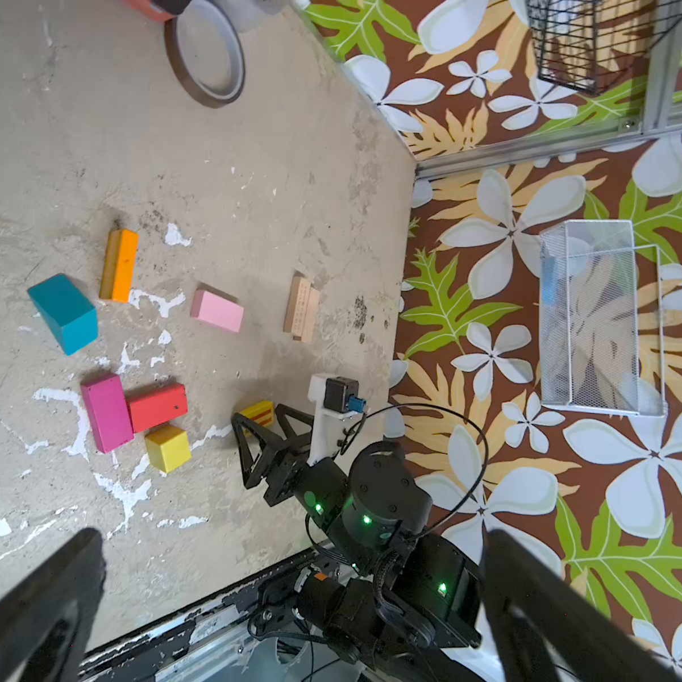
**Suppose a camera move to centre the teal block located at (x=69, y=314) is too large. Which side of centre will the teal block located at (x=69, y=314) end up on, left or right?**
right

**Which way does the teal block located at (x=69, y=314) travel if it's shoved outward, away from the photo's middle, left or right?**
left

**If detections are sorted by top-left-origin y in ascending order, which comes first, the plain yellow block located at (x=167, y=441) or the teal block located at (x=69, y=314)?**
the teal block

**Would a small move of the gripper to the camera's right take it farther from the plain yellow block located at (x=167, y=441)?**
yes

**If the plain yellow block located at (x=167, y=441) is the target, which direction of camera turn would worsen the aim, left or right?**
right

